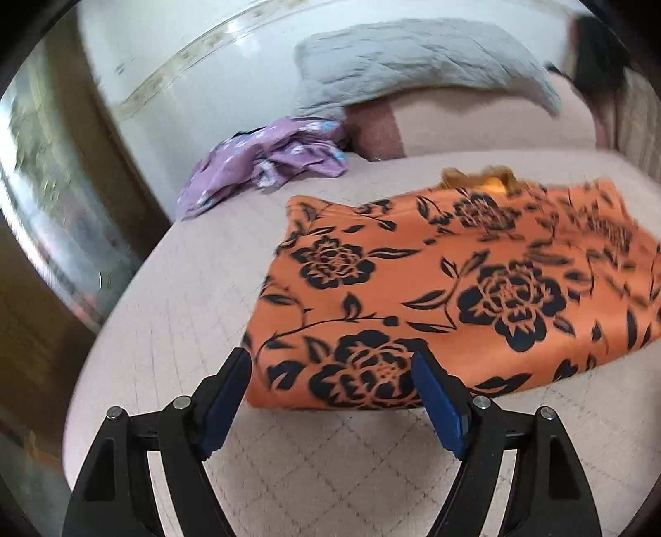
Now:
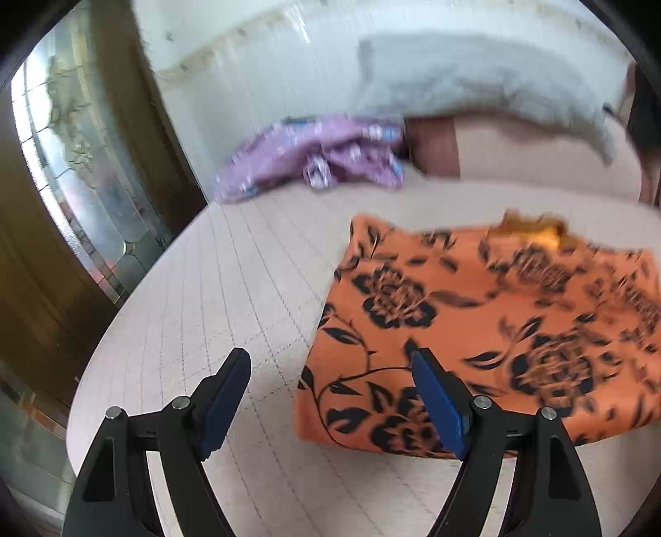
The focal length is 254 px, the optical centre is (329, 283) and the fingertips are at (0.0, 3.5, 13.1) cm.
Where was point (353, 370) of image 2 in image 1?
[289, 326]
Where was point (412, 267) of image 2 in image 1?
[350, 234]
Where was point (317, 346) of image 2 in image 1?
[256, 313]
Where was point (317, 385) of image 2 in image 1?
[255, 345]
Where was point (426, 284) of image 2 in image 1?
[364, 246]
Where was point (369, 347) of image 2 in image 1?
[305, 305]
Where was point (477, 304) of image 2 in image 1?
[417, 252]
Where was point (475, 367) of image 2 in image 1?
[420, 309]
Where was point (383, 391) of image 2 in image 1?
[320, 342]
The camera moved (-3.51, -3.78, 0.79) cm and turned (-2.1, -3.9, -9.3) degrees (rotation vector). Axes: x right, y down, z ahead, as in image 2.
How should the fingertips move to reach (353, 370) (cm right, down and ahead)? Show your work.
Match in image 1: (289, 326)
Lens distortion: small
With the camera's turn undone = (289, 326) rotated by (2.1, 3.9, 9.3) degrees = (301, 311)
Parallax in y = 311 − 370 = -59 px
Pixels from centre = 311 − 283 = 28 px
Depth = (focal length × move down − pixels from centre × move ahead) / parallax = (254 × (-3.78) − 28 × 0.79) / (-59) = (-960.12 − 22.12) / (-59) = -982.24 / (-59) = 16.6 cm
Right of the camera ≈ 1.7 cm
Down from the camera ≈ 5.9 cm
Offset = (right, down, depth) − fingertips = (1.7, 5.9, 16.6) − (0.0, 3.5, 13.1) = (1.7, 2.4, 3.5) cm
Between the fingers? no
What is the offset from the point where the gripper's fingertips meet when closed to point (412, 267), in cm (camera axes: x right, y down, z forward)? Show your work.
Match in image 1: (350, 234)
Lens distortion: small
With the camera's turn undone = (350, 234) rotated by (2.1, 3.9, 9.3) degrees = (376, 229)
Parallax in y = 229 − 267 = -38 px
Pixels from centre = 229 − 283 = -54 px
Depth = (focal length × move down − pixels from centre × move ahead) / parallax = (254 × (-3.78) − (-54) × 0.79) / (-38) = (-960.12 − (-42.66)) / (-38) = -917.46 / (-38) = 24.1 cm
Right of the camera ≈ 8.2 cm
Down from the camera ≈ -1.5 cm
Offset = (right, down, depth) − fingertips = (8.2, -1.5, 24.1) − (0.0, 3.5, 13.1) = (8.2, -5.0, 11.0) cm
Between the fingers? no
